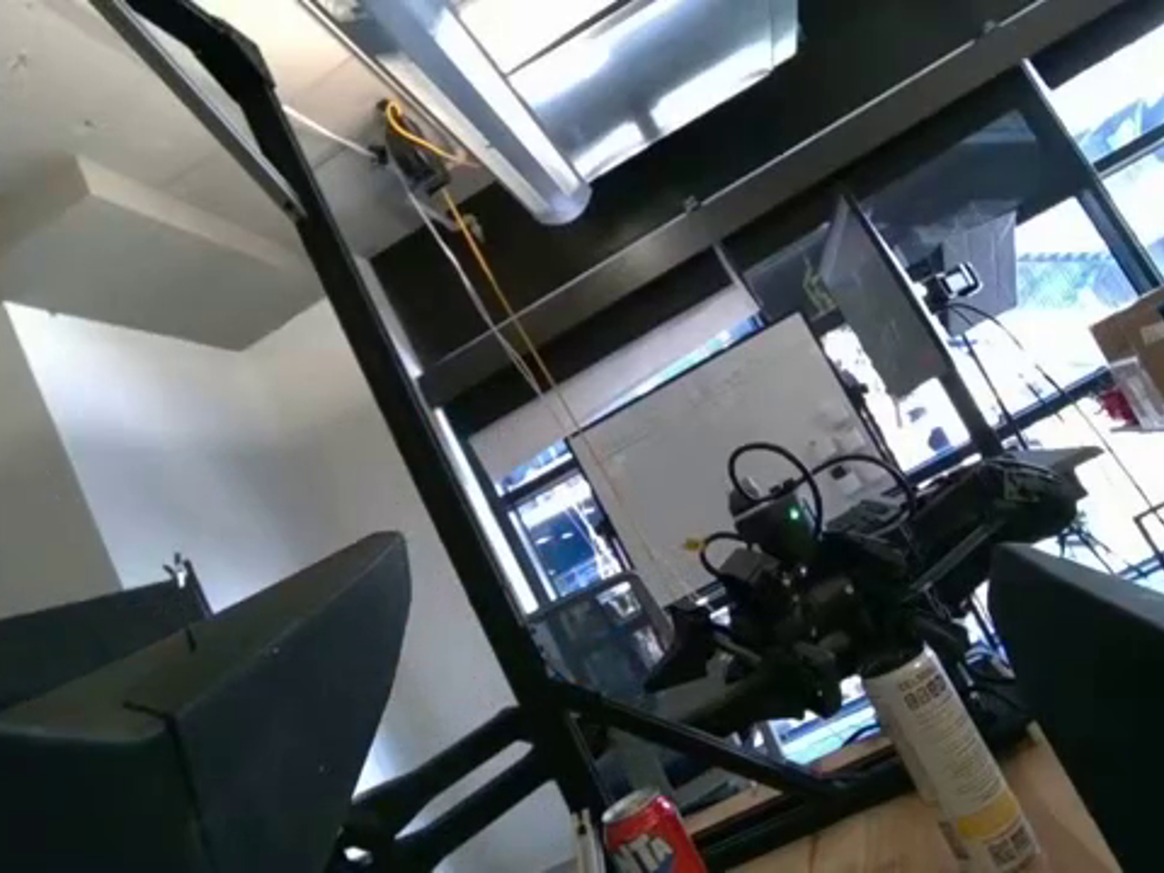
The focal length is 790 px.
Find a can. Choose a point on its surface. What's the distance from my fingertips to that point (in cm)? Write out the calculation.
Where the fingertips would meet: pixel (719, 571), depth ≈ 10.9 cm
Can: pixel (922, 714), depth ≈ 54.9 cm
Ahead = object depth - fingertip depth = 54.9 - 10.9 = 44.0 cm
Right of the fingertips ≈ 18.5 cm
Down from the fingertips ≈ 17.5 cm
Distance = sqrt(ahead^2 + right^2 + down^2) = sqrt(44.0^2 + 18.5^2 + 17.5^2) = 50.8 cm
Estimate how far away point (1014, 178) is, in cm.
306.1
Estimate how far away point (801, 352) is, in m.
2.710
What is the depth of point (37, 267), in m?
2.182
